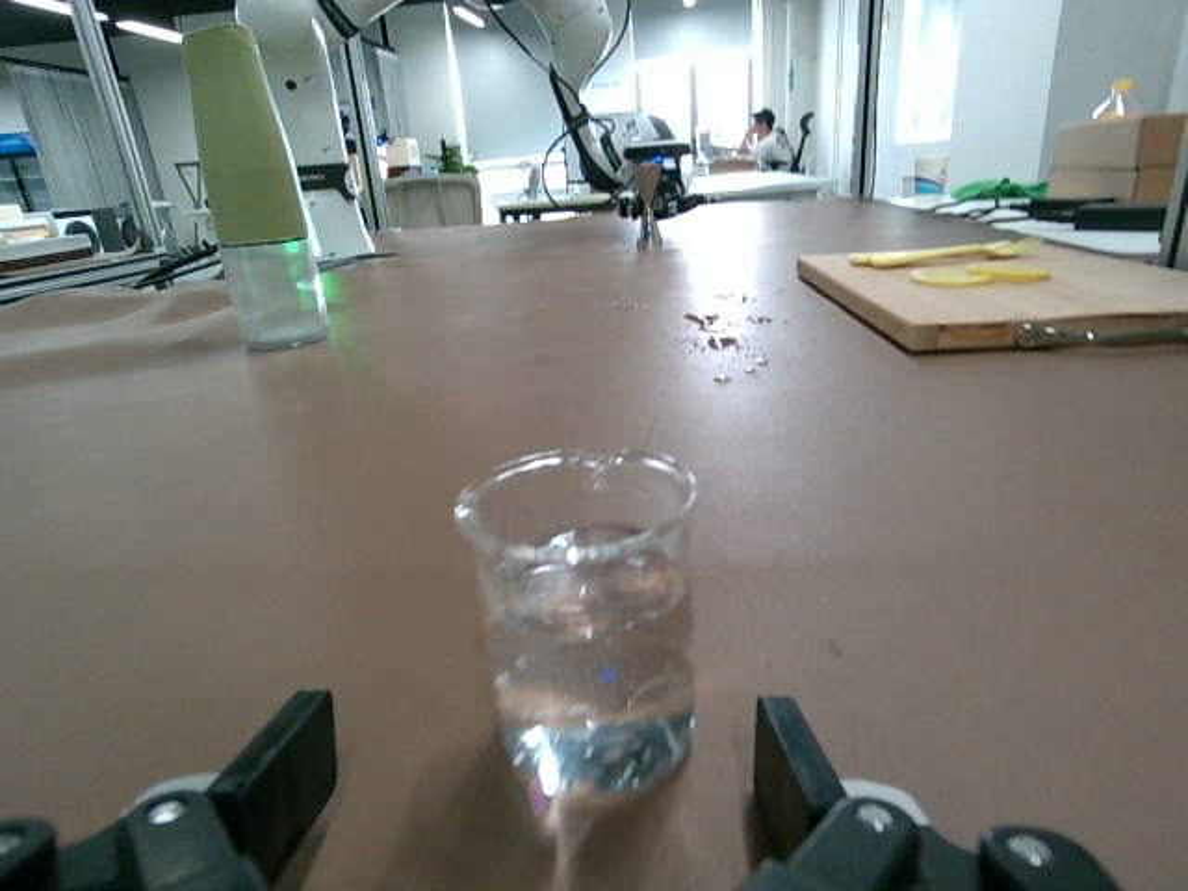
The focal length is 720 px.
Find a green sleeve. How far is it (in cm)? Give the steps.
Pixel: (253, 177)
Edges: (198, 146), (282, 126)
Apparent size = √((282 − 198)² + (146 − 126)²) = 86 px
Physical size ≈ 6.0 cm
Depth = focal length × physical size ÷ apparent size = 720 × 6.0 ÷ 86 = 50.2 cm
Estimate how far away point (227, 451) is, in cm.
36.0
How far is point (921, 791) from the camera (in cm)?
14.2
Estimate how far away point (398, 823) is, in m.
0.14
